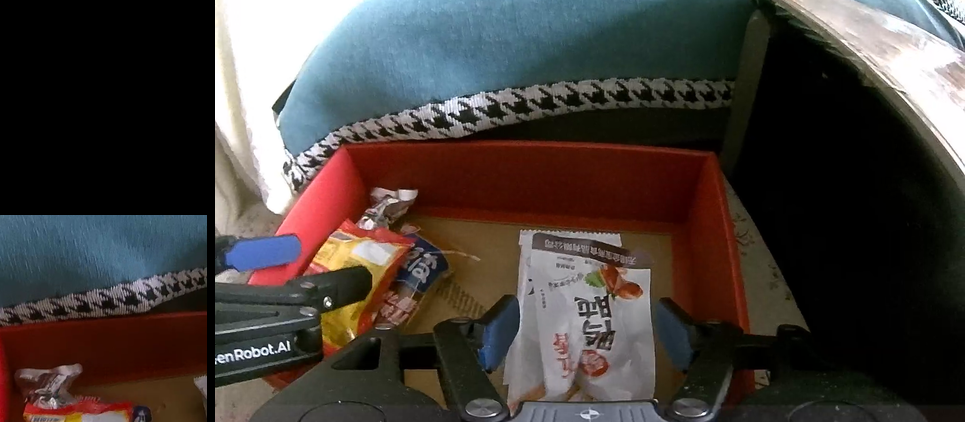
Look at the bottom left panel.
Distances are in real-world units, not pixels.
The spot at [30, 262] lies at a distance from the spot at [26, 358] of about 3.4 inches.
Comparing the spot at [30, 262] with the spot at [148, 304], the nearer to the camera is the spot at [30, 262].
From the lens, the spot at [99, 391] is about 10.1 inches away.
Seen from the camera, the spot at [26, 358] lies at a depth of 9.4 inches.
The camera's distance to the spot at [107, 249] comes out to 8.4 inches.
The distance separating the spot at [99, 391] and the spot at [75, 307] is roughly 3.3 inches.
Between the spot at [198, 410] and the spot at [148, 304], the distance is 4.1 inches.
